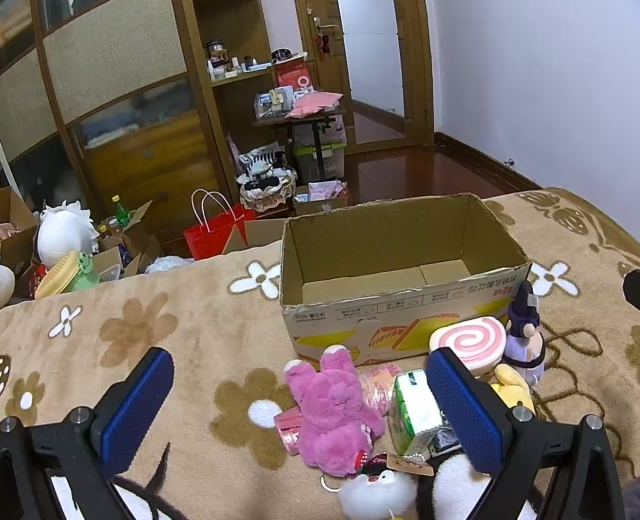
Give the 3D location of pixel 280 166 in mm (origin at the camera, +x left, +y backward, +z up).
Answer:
(188, -1386, 446)

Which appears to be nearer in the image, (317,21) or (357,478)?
(357,478)

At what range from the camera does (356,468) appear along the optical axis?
188 mm

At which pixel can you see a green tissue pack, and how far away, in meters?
(416, 408), 0.196 meters

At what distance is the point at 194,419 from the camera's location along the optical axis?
0.885 feet

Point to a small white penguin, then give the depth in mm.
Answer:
[375,493], 176 mm

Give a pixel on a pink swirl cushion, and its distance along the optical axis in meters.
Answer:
(465, 342), 0.254 meters

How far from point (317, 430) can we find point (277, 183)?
3.836ft

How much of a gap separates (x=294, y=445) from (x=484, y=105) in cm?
197.6

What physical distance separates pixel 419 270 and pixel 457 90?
189.7cm

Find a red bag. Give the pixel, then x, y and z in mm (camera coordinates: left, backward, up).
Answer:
(217, 233), at (310, -871, 82)

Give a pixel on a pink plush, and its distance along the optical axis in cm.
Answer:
(334, 408), 21.5 cm

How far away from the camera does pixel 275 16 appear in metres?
1.318

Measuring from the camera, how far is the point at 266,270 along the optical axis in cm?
46.1

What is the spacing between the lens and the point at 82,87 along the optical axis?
2.687 feet

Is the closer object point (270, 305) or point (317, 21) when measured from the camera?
point (270, 305)

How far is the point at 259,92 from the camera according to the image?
1306mm

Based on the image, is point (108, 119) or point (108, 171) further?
point (108, 171)

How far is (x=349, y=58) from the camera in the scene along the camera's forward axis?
5.399ft

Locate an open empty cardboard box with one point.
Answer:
(402, 286)

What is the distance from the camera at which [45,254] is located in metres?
0.651

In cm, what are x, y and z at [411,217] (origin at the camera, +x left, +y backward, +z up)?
(-11.4, -36.1, 5.3)

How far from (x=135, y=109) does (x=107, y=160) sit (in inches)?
11.14
